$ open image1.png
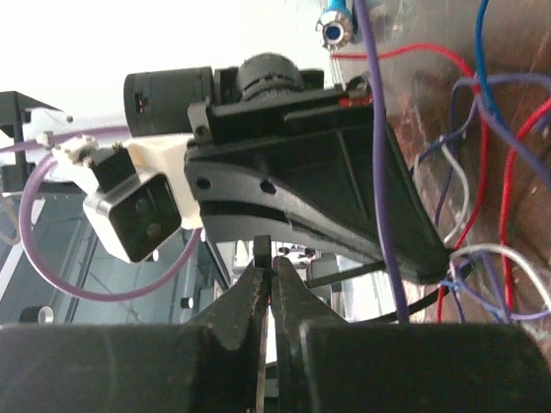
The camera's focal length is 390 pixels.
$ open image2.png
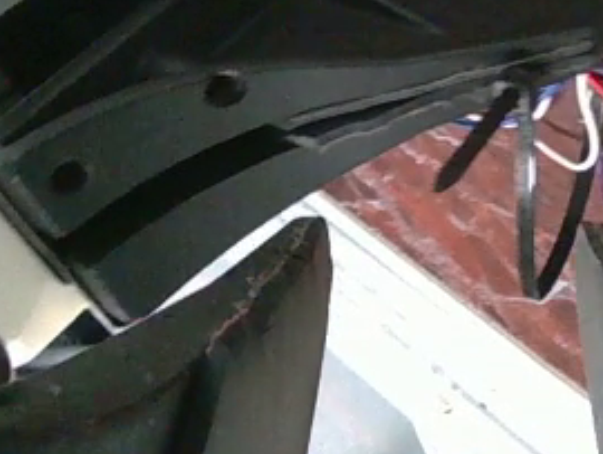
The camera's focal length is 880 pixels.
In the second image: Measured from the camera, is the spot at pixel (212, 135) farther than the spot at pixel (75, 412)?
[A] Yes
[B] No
[A]
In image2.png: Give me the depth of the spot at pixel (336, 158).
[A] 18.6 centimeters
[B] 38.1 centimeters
[A]
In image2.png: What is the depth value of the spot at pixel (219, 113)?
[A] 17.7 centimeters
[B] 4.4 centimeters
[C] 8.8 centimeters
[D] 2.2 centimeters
[A]
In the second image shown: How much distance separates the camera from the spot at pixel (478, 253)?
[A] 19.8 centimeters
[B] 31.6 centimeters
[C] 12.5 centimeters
[B]
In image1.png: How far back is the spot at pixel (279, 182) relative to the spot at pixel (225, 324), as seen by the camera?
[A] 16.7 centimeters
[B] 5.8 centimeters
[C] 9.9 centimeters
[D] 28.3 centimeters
[C]
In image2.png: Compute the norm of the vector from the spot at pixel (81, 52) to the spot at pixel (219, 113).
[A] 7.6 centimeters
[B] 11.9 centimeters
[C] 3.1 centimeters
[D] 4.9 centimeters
[C]
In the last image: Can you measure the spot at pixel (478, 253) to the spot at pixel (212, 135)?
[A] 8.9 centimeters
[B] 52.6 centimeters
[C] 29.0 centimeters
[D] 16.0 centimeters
[D]
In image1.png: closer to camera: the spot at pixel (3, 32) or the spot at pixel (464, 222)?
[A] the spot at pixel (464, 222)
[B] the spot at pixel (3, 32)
[A]
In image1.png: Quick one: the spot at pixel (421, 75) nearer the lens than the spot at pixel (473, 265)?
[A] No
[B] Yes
[A]
